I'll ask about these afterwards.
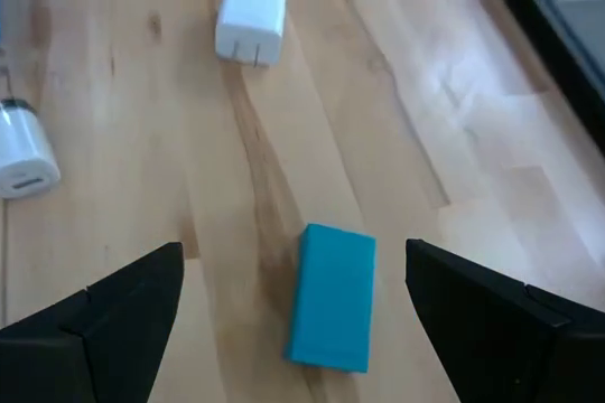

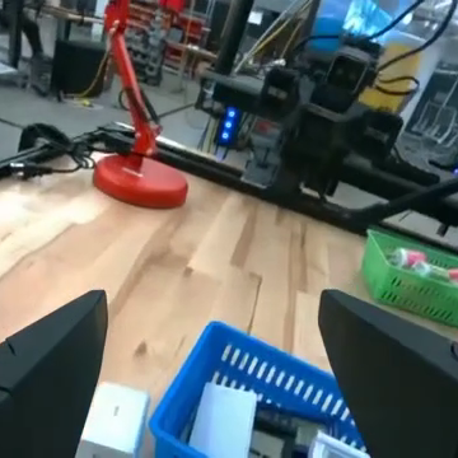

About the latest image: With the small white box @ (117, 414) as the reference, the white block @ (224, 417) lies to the right in the picture.
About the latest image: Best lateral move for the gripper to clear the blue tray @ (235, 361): left.
